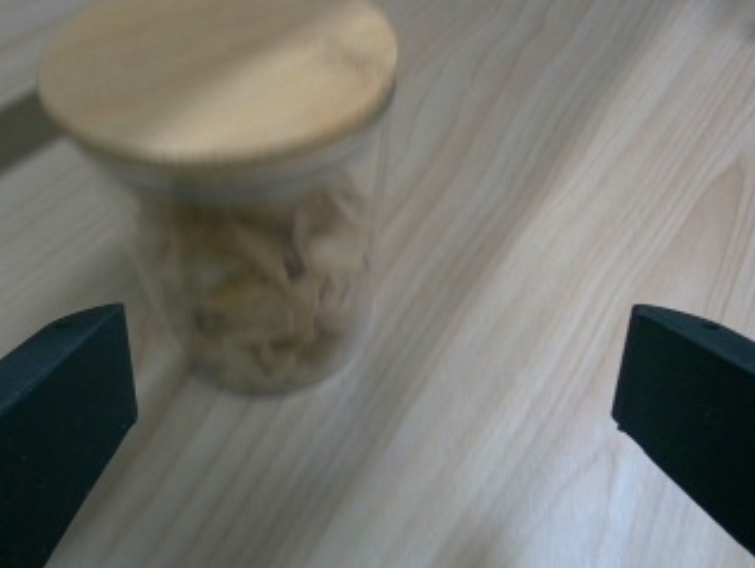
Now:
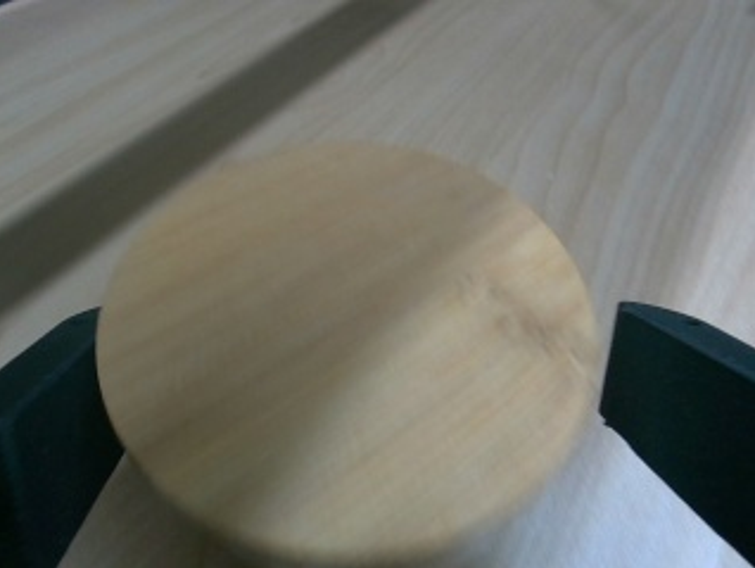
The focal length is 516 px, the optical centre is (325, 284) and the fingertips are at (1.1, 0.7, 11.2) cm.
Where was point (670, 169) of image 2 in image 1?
[572, 82]
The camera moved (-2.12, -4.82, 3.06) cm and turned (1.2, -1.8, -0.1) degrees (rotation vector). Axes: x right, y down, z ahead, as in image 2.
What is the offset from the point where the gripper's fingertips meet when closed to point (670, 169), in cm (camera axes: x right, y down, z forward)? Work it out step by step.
Match in image 1: (572, 82)
Lens distortion: small
Corrected for the turn = (572, 82) rotated by (-1.2, 1.8, 0.1) degrees = (591, 92)
Disparity in x = 591 − 670 = -79 px
Pixels from centre = 591 − 325 = 266 px
Depth = (focal length × move right − pixels from centre × move ahead) / disparity = (516 × (-2.12) − 266 × 3.06) / (-79) = (-1093.92 − 813.96) / (-79) = -1907.88 / (-79) = 24.2 cm
Right of the camera ≈ 16.4 cm
Down from the camera ≈ -5.4 cm
Offset = (right, down, depth) − fingertips = (16.4, -5.4, 24.2) − (1.1, 0.7, 11.2) = (15.3, -6.1, 13.0) cm
Would the fingertips close on that exact spot? no
